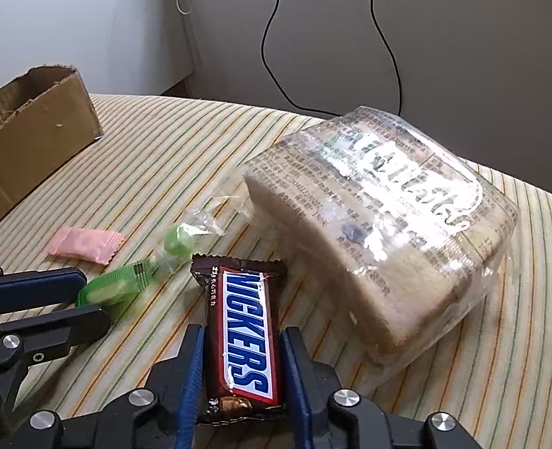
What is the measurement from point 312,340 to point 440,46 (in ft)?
1.486

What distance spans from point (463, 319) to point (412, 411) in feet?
0.151

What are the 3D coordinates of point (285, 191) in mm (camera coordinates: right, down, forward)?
(4, -14, 135)

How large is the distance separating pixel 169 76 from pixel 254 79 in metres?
0.171

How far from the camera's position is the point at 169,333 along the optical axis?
126 millimetres

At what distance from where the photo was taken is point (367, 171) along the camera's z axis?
0.132m

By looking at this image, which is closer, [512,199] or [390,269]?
[390,269]

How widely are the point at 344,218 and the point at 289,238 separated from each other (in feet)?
0.086

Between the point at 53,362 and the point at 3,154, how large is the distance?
0.154m

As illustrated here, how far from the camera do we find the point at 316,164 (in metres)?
0.141

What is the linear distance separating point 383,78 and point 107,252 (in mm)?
469

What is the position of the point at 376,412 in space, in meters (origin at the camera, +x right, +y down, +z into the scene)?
(0.026, 0.045, 0.068)

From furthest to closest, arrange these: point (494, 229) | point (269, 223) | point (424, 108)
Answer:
point (424, 108), point (269, 223), point (494, 229)

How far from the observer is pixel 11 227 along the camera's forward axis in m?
0.178

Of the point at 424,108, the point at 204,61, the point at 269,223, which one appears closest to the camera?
the point at 269,223

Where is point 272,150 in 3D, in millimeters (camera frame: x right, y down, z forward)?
(-1, -35, 153)

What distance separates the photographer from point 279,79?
521 millimetres

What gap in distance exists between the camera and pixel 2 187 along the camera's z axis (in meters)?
0.175

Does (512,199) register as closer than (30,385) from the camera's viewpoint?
No

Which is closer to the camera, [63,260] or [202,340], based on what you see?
[202,340]

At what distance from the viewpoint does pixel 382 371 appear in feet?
0.321

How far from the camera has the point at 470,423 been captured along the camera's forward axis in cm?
9.1

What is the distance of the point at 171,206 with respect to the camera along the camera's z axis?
176 mm
